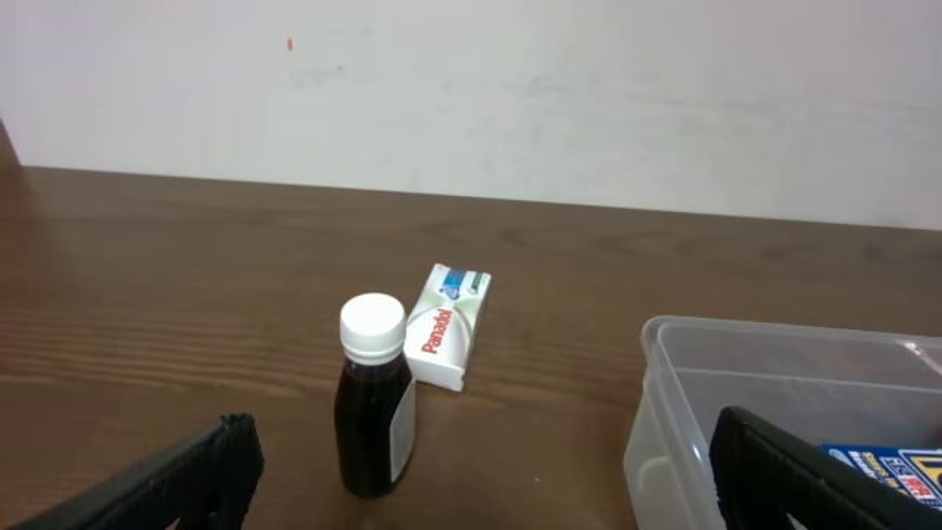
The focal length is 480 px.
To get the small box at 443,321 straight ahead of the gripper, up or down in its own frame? Down
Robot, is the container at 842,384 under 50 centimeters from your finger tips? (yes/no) Yes
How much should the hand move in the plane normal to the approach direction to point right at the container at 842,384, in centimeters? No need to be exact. Right by 21 centimeters, down by 10 centimeters
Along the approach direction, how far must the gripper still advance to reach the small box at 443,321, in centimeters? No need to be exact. 22 centimeters
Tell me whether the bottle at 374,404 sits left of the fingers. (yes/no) Yes
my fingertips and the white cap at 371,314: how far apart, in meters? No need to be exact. 0.13 meters
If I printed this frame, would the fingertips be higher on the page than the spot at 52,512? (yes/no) Yes
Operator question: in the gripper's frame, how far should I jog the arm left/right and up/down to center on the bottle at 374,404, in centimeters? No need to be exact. Left by 5 centimeters, down by 8 centimeters
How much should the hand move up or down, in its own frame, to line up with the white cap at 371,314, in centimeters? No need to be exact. Down by 4 centimeters
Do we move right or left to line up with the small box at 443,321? Left
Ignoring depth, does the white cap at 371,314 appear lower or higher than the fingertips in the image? Higher
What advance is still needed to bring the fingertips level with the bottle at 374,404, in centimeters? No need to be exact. 10 centimeters
